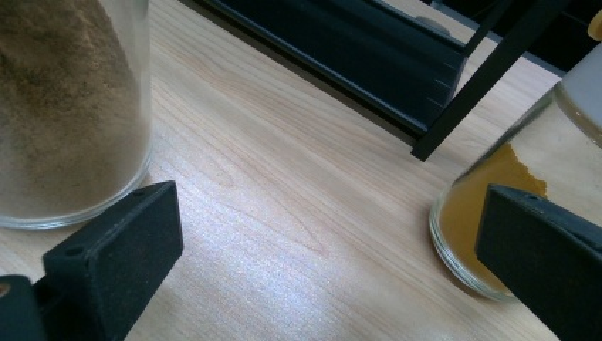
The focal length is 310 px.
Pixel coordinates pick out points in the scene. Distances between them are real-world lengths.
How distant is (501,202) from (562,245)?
13mm

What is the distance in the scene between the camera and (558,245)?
49 mm

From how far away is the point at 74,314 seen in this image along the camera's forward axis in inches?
1.55

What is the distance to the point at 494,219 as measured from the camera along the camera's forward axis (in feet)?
0.202

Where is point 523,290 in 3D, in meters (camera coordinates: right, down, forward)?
(0.040, 0.021, 0.055)

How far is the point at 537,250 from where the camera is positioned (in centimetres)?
5.2

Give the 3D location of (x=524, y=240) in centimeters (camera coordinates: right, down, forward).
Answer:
(4.0, 1.3, 5.5)

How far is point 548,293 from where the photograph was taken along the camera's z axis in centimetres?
5.0

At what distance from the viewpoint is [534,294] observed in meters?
0.053

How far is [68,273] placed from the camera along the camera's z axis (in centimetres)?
3.8

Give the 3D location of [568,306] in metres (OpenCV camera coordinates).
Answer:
(0.041, 0.021, 0.047)

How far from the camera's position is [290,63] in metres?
0.175

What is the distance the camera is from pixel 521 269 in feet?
0.181
